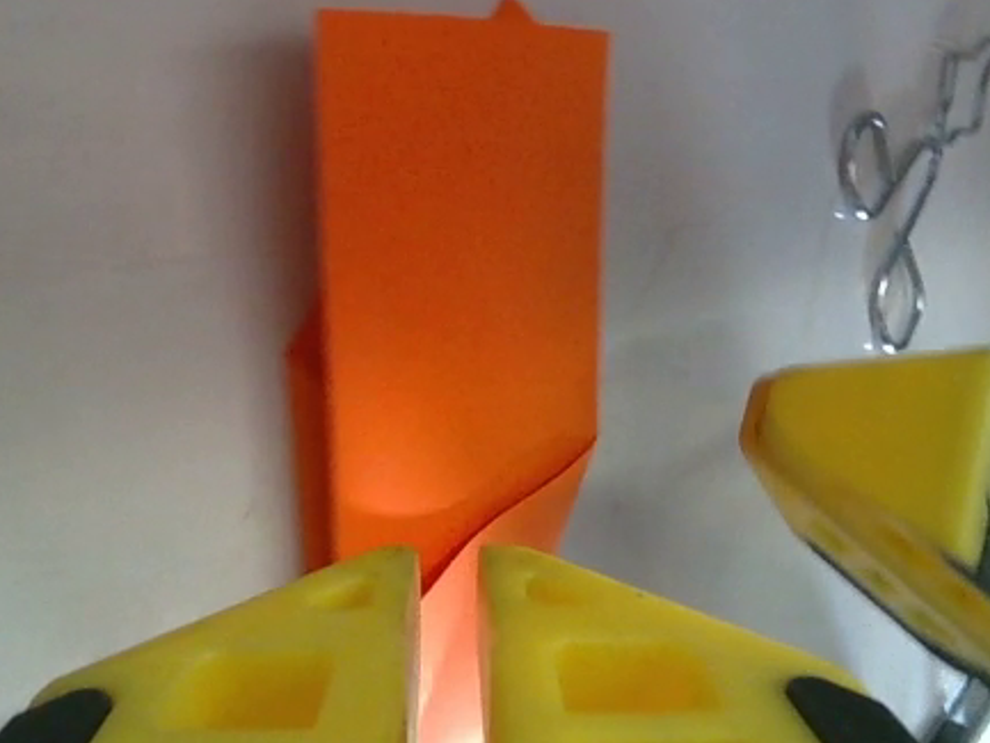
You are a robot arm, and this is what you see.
| tool tip to the creased orange paper at pixel (444,355) along axis | 8 centimetres |
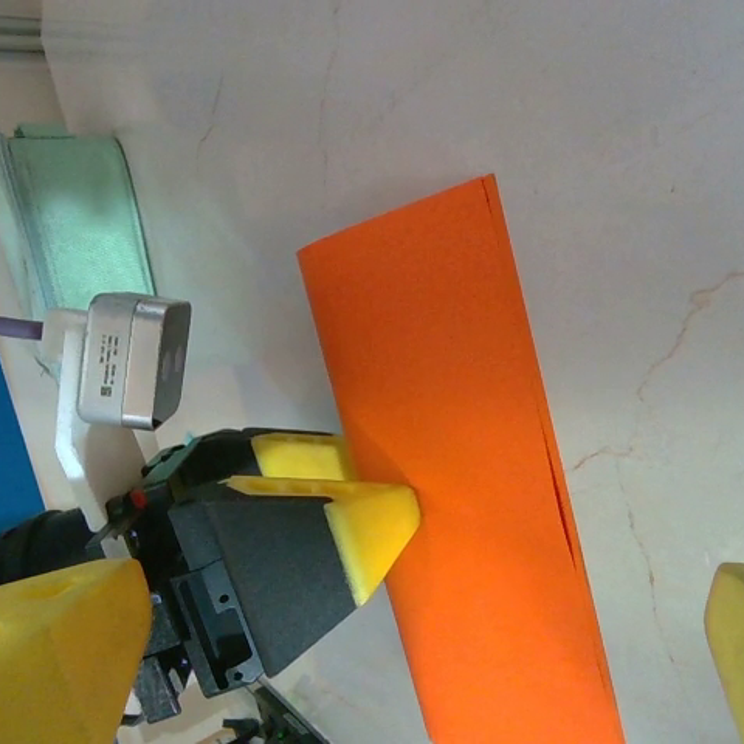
| tool tip to the orange paper at pixel (414,287) along axis | 13 centimetres |
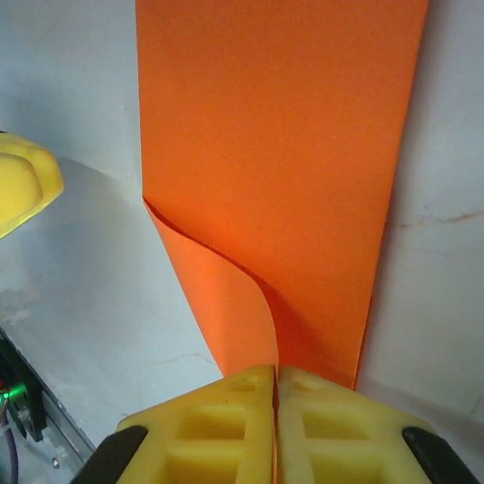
| tool tip to the orange paper at pixel (274,100) along axis | 3 centimetres |
